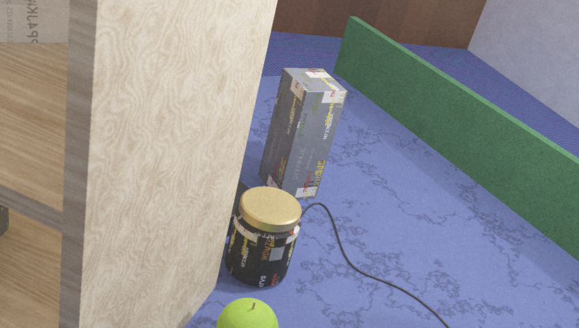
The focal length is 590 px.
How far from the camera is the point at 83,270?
37.0cm

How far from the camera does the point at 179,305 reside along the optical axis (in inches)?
23.27

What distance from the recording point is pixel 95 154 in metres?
0.33

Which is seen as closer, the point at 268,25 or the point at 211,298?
the point at 268,25

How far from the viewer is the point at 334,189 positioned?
37.21 inches

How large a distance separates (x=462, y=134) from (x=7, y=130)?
85.2 cm

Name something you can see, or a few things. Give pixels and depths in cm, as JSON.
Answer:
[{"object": "jar", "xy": [263, 236], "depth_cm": 67.1}, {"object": "box", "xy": [301, 131], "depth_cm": 82.1}]

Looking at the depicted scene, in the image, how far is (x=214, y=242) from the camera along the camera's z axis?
62.8cm

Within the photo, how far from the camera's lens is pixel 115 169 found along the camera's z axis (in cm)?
36.0

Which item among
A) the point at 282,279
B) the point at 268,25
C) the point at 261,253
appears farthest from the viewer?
the point at 282,279

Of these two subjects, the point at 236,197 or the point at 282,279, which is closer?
the point at 282,279

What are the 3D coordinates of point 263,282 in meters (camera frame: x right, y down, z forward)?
(-0.032, 0.142, 0.708)

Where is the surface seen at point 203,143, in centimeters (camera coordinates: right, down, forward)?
(-7.1, -1.7, 48.4)

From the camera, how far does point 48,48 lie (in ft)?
1.76

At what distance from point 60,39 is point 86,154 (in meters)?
0.27

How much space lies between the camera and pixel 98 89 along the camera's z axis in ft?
1.02

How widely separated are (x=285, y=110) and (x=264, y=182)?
5.22 inches

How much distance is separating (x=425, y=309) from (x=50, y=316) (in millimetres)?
444
